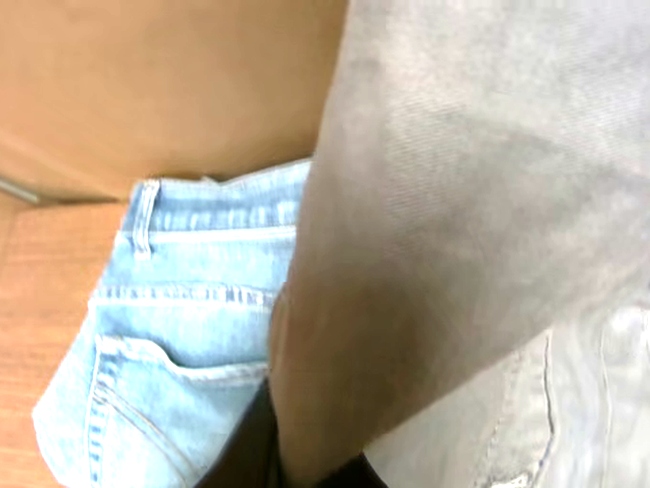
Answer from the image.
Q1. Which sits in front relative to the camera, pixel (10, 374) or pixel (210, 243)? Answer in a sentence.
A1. I'd say pixel (210, 243).

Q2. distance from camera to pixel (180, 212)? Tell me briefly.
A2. 11.2 in, roughly.

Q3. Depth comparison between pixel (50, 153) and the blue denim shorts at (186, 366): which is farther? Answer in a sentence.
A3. Pixel (50, 153) is farther.

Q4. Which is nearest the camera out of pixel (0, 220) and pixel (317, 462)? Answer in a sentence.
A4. Pixel (317, 462) is closest.

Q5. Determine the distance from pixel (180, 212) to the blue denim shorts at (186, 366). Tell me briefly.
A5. Estimated: 3.9 in.

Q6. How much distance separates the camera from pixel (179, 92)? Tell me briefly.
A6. Estimated at 8.9 in.

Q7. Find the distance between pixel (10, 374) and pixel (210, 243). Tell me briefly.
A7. approx 8.5 in

